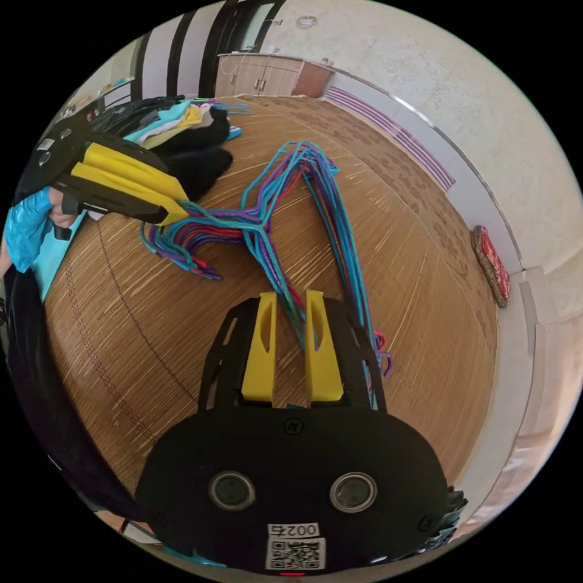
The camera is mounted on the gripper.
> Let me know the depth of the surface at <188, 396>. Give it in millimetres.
approx. 180 millimetres
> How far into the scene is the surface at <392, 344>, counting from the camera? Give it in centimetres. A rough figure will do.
approx. 31 centimetres
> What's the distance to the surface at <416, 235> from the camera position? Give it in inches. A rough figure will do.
approx. 19 inches
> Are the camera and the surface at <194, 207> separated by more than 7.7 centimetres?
yes
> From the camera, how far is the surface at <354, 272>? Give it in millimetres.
approx. 230 millimetres
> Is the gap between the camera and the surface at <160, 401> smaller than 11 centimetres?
no
